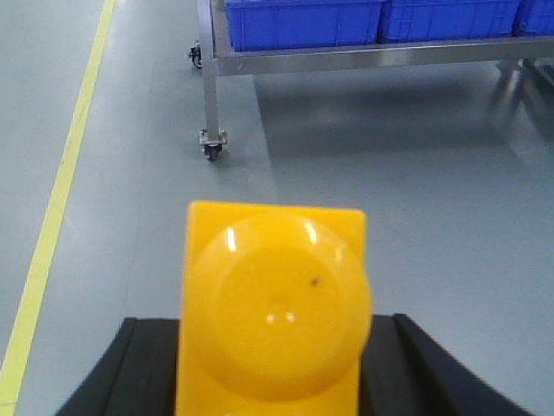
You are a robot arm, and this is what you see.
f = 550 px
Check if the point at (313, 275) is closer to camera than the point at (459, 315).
Yes

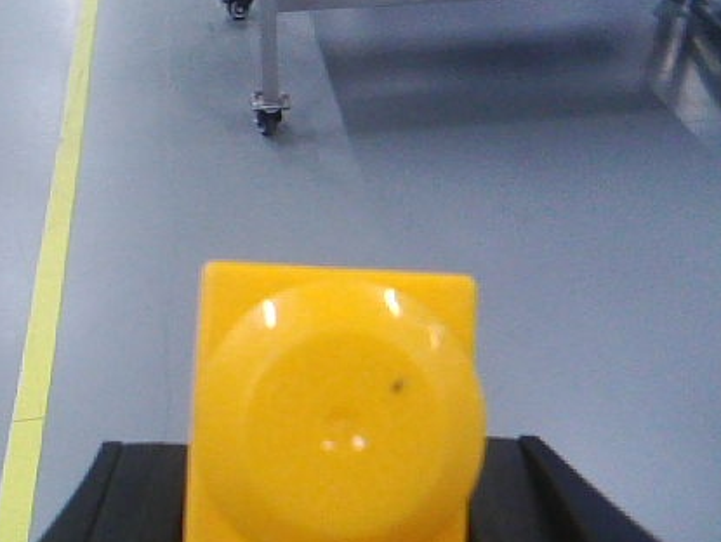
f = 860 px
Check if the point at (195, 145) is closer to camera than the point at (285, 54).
Yes

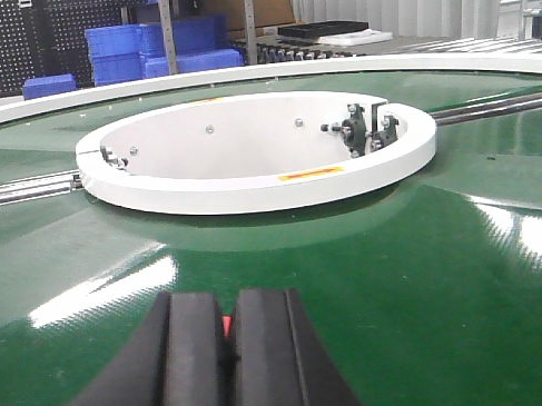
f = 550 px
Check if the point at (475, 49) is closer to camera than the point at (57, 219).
No

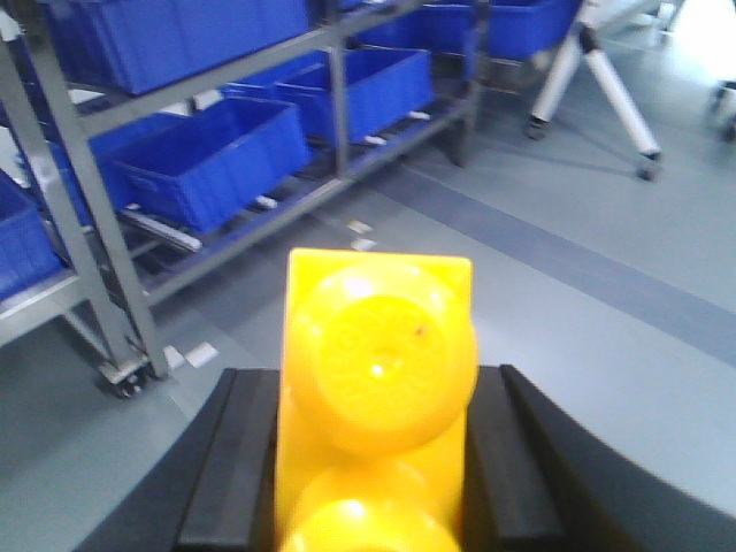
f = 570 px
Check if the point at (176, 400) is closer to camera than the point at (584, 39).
Yes

